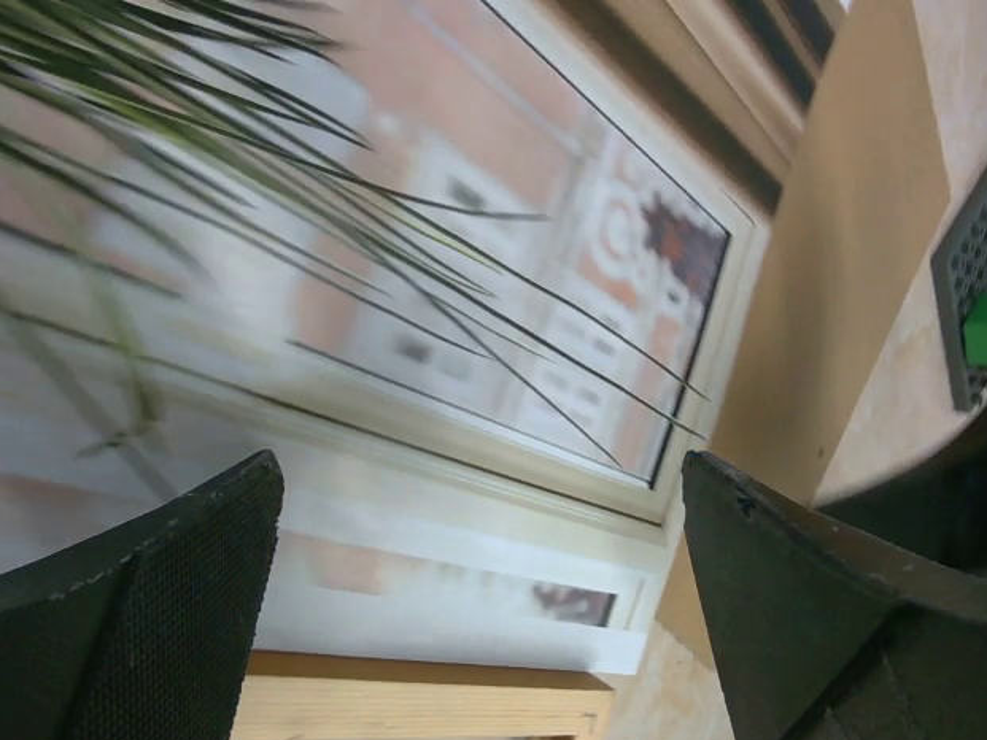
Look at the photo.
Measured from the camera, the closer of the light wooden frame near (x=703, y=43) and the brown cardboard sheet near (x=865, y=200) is the light wooden frame.
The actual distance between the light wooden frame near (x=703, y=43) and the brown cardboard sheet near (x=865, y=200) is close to 14.6 cm.
